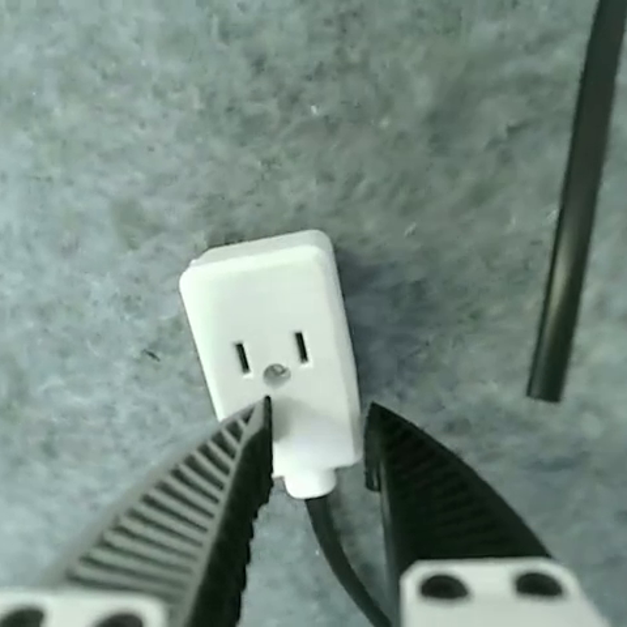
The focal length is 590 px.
Q: the socket broader than 51 mm
A: no
Q: Estimate the physical length of the socket from the picture. A rough figure will do.
A: 45 mm
Q: Estimate the distance from the camera to the socket. A rough figure will do.
A: 110 mm
